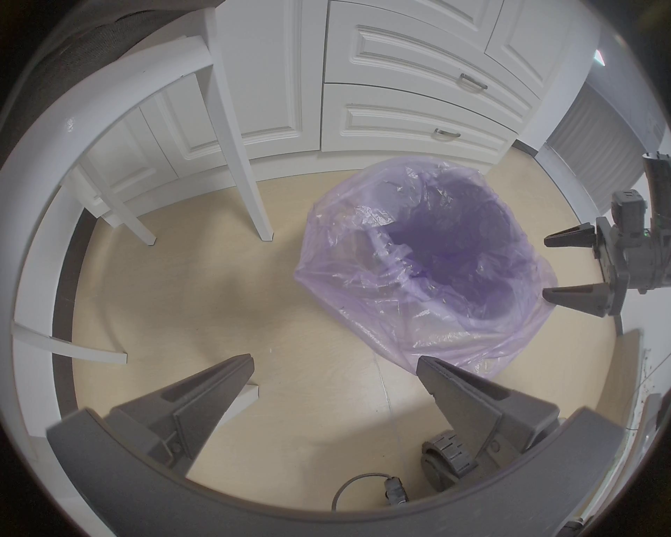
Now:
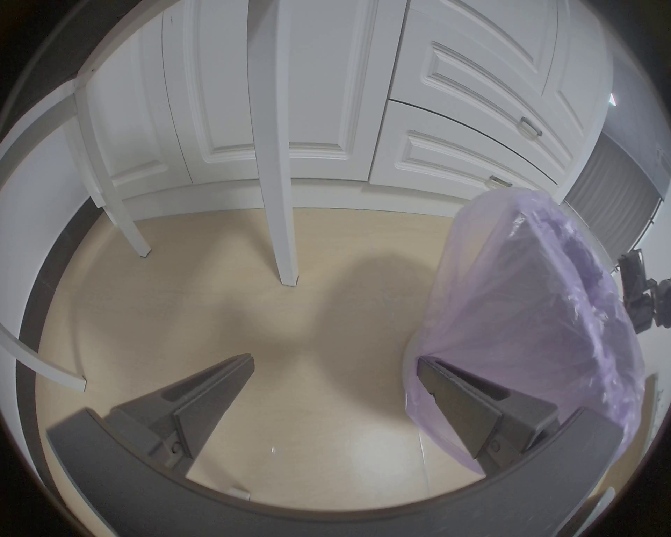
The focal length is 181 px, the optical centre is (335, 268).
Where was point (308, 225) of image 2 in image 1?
[277, 193]
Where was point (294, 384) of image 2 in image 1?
[278, 306]
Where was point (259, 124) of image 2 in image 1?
[225, 148]
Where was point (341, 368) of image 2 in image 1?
[308, 292]
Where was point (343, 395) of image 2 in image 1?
[311, 309]
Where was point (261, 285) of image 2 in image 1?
[247, 245]
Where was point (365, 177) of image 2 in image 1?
[317, 147]
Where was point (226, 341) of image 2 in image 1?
[229, 287]
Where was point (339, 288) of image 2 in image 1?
[303, 238]
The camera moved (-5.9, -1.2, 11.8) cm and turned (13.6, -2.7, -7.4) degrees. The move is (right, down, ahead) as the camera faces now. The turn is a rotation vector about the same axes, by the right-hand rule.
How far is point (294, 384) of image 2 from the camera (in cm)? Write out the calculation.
In image 1: (278, 306)
Lens distortion: too large to triangulate
Estimated depth ≈ 21.4 cm
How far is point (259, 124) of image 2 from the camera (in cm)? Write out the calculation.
In image 1: (225, 148)
Lens distortion: too large to triangulate
Estimated depth ≈ 11.7 cm
